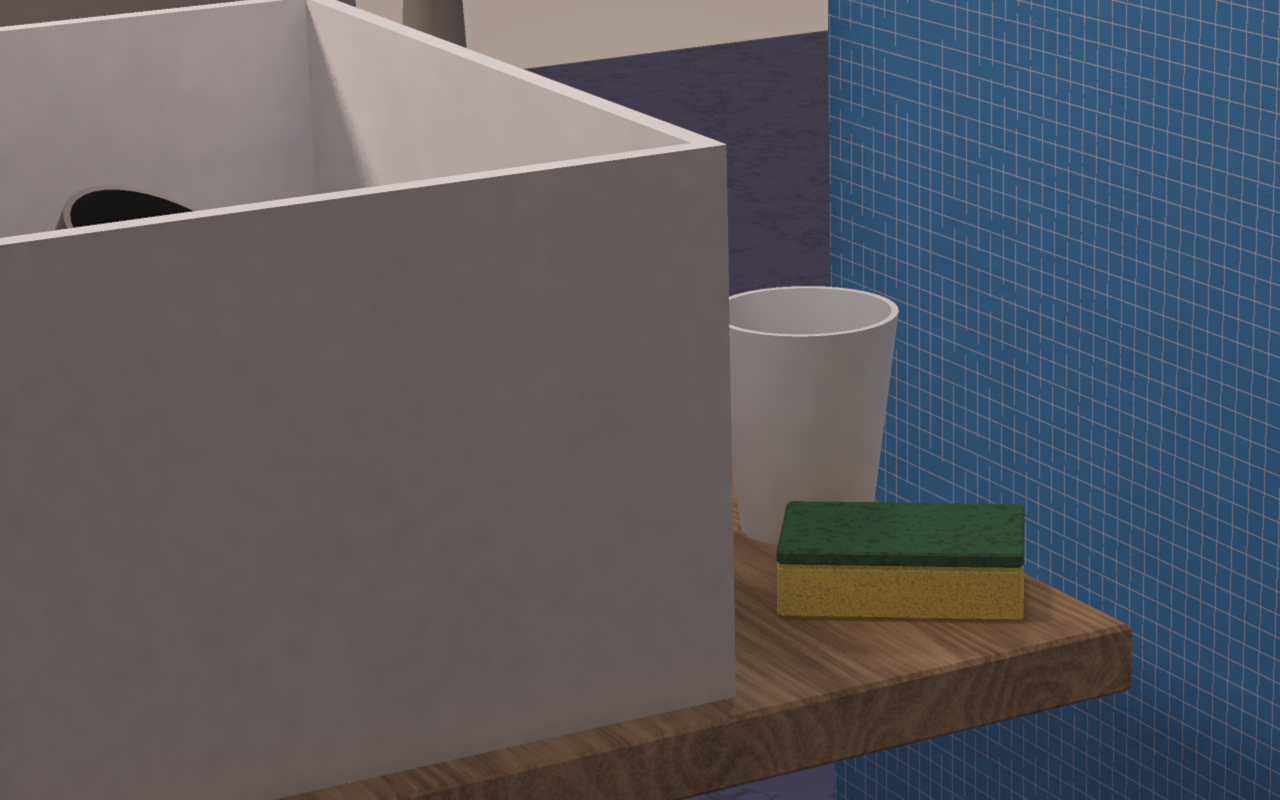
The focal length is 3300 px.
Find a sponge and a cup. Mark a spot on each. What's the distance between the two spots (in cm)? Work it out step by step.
Sponge: pixel (901, 561), depth ≈ 135.5 cm
Cup: pixel (806, 398), depth ≈ 142.6 cm
Gap across the image ≈ 7.6 cm
Depth gap = 142.6 - 135.5 = 7.1 cm
Distance = √(gap across the image² + depth gap²) = √(7.6² + 7.1²) = 10.4 cm
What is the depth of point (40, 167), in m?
1.51
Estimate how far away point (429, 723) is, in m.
1.23
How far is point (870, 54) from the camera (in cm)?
213.3
